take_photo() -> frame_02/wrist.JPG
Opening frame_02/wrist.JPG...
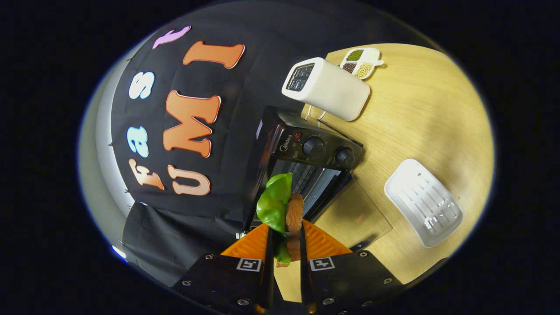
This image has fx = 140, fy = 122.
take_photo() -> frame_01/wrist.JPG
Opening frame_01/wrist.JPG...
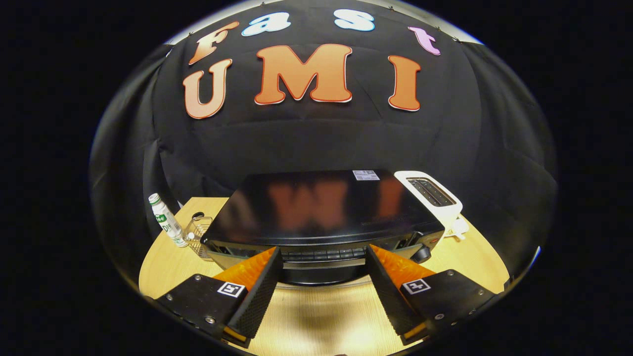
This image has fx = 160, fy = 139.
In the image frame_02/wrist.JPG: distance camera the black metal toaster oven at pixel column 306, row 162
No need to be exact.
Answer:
roughly 230mm
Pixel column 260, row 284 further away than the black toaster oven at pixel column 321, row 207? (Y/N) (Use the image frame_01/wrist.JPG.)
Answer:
N
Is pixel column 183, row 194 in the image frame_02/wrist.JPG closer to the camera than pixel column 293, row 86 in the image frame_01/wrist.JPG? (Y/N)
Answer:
N
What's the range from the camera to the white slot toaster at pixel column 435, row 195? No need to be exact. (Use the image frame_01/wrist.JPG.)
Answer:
roughly 308mm
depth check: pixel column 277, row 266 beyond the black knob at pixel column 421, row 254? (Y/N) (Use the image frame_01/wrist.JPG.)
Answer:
N
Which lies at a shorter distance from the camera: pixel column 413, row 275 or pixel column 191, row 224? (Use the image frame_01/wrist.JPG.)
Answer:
pixel column 413, row 275
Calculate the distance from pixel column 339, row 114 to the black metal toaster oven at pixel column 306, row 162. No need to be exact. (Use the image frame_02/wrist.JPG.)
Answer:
roughly 173mm
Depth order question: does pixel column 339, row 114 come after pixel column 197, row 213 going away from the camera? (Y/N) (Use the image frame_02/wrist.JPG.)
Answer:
N
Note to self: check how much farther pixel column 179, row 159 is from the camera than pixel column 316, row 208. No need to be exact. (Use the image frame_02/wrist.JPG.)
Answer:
roughly 321mm
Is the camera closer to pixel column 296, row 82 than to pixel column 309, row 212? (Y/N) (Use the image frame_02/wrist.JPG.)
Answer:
Y
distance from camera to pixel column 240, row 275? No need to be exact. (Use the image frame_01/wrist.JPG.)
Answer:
roughly 87mm
